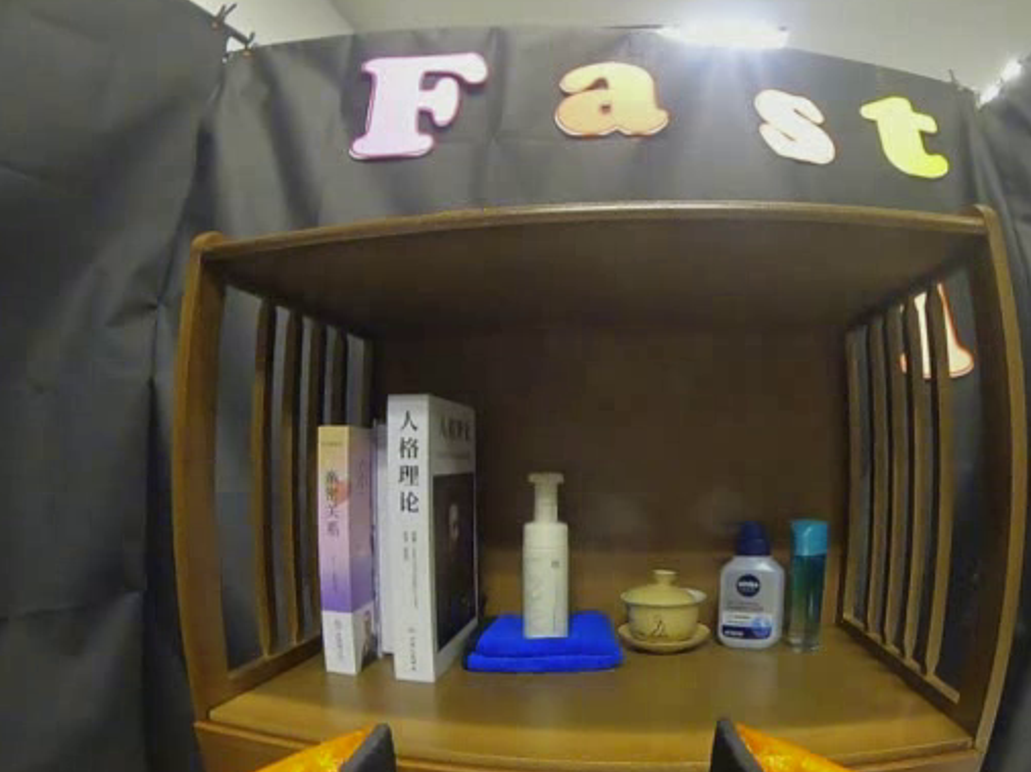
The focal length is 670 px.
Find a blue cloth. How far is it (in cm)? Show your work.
Pixel: (591, 650)
Opposite edges: (469, 647), (618, 639)
Size in pixels = sqrt((618 - 469)^2 + (647 - 639)^2) = 149 px
Actual size ≈ 13.0 cm
Depth = focal length * actual size / size in pixels = 670 * 13.0 / 149 = 58.5 cm
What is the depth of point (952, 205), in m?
1.253
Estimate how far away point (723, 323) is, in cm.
65.5
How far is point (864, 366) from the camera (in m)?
0.628
